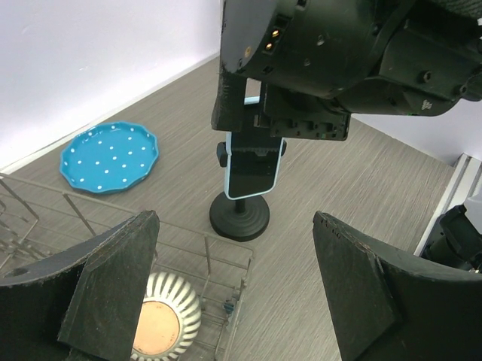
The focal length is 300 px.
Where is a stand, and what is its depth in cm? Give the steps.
Position in the image: (239, 218)
Opposite edges: (209, 214), (269, 220)
Size in pixels = √((269 - 209)² + (220 - 214)²) = 60 px
Actual size ≈ 10.9 cm
Distance from the camera = focal length × actual size / size in pixels = 300 × 10.9 / 60 = 54.5 cm
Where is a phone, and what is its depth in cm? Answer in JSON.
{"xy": [253, 166], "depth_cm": 39.3}
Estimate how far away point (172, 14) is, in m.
0.747
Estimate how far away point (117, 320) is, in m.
0.099
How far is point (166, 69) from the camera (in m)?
0.825
